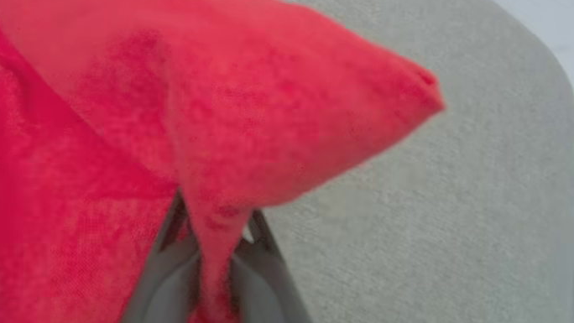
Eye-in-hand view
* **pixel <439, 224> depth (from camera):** 0.268 m
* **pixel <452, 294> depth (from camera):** 0.259 m
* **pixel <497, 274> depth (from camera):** 0.280 m
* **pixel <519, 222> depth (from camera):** 0.302 m
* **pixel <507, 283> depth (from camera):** 0.282 m
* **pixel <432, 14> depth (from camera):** 0.326 m
